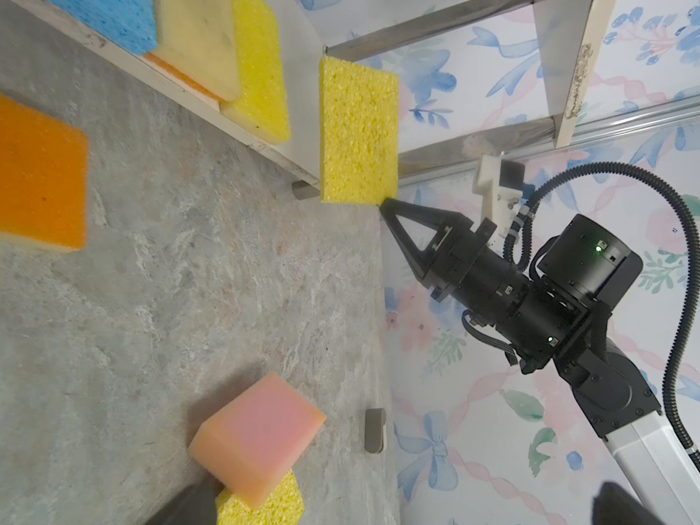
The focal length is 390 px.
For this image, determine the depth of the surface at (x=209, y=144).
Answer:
41.0 centimeters
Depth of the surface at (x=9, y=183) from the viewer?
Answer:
23.4 centimeters
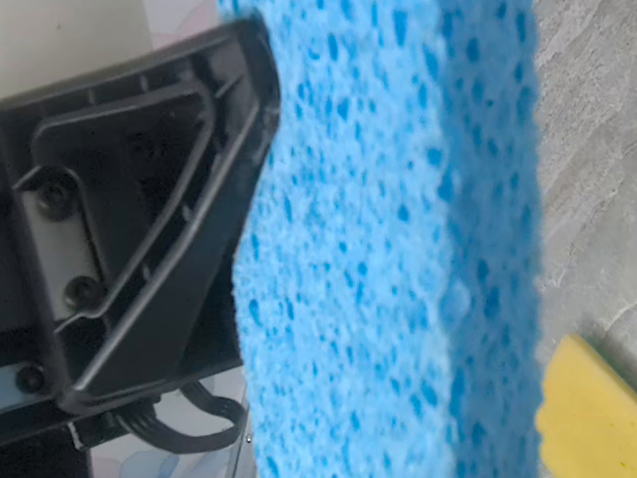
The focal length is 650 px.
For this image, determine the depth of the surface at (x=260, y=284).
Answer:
12.2 centimeters
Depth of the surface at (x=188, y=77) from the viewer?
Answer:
12.5 centimeters
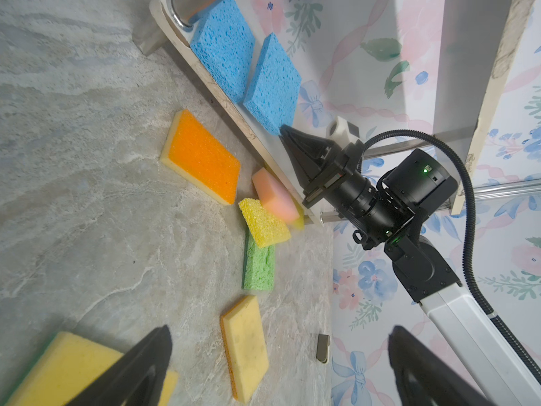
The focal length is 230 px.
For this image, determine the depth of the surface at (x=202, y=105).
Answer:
34.2 centimeters
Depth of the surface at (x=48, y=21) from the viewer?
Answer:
19.8 centimeters
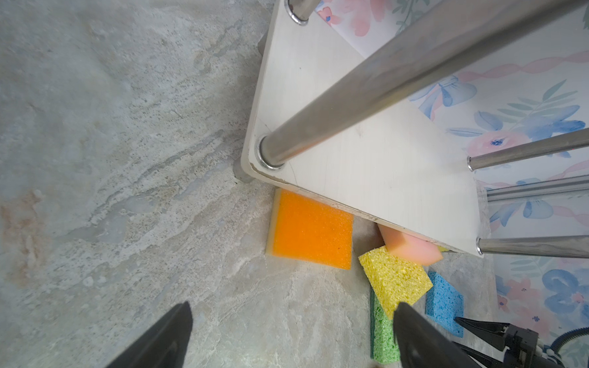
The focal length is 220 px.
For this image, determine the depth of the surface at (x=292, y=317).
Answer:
24.4 centimeters
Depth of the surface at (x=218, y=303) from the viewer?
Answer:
20.3 centimeters
